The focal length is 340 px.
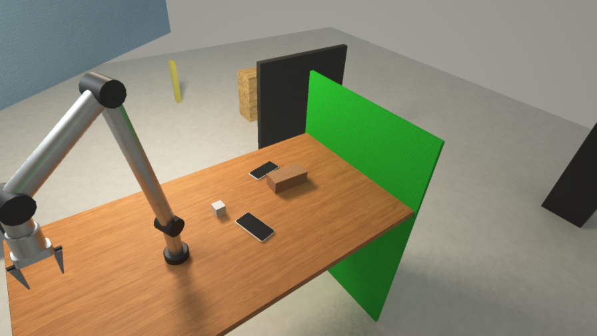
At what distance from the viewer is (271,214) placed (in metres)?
1.44

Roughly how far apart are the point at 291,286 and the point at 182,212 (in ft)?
1.85

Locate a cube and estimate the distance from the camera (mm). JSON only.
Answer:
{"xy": [218, 209], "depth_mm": 1385}

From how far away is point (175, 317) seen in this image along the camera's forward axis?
3.476 feet

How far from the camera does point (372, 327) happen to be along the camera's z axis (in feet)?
6.64

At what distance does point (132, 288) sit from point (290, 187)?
0.74 m

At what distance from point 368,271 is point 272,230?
83.5 cm

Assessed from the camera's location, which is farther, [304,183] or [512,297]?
[512,297]

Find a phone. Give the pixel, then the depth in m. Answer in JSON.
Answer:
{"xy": [255, 227], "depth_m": 1.363}

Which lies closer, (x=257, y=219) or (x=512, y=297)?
(x=257, y=219)

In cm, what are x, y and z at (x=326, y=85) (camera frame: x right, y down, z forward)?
(14.0, -40.7, 168.9)

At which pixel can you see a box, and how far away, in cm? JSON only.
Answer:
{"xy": [286, 178], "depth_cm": 153.1}

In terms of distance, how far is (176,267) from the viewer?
1.20 meters

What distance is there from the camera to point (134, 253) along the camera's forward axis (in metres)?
1.24

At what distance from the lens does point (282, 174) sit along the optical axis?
1552mm

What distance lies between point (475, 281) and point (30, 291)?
2422 millimetres

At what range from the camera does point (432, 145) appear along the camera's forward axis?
1310 mm

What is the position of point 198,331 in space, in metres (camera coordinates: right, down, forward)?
(-0.300, 0.491, 1.031)

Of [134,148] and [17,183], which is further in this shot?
[134,148]

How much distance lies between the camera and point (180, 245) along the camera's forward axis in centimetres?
119.6
